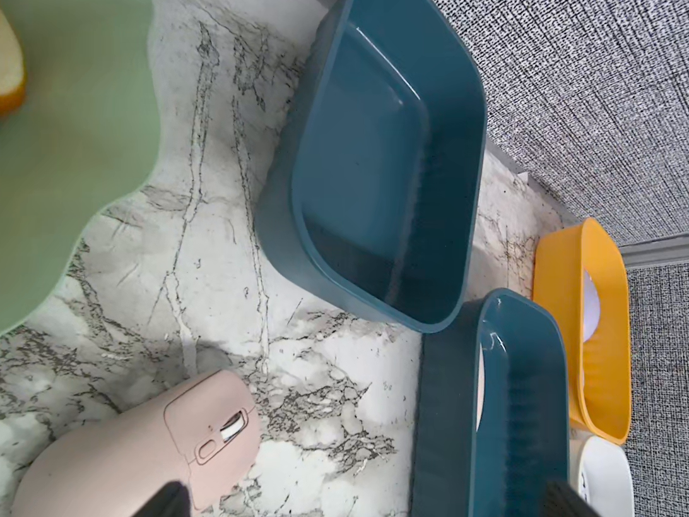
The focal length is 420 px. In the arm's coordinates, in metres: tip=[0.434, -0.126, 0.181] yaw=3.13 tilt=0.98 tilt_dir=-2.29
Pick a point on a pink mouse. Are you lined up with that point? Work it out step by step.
Pink mouse: pixel (190, 436)
Where the gripper would land if it went straight down: (147, 431)
Offset right in the picture ≈ 0.018 m
Offset up in the picture ≈ -0.003 m
Picture right, in the arm's axes = (cos(yaw), sin(yaw)) = (cos(3.13), sin(3.13)) = (-1.000, 0.012)
Picture up, in the arm's axes = (-sin(yaw), cos(yaw)) = (-0.012, -1.000)
Move = offset right × picture right + offset up × picture up = 0.018 × (-1.000, 0.012) + (-0.003) × (-0.012, -1.000) = (-0.018, 0.003) m
New position = tip + move = (0.434, -0.126) + (-0.018, 0.003) = (0.416, -0.123) m
Length of the move = √((-0.018)² + 0.003²) = 0.018 m
Lined up (within 0.02 m)? 0.018 < 0.02, so yes
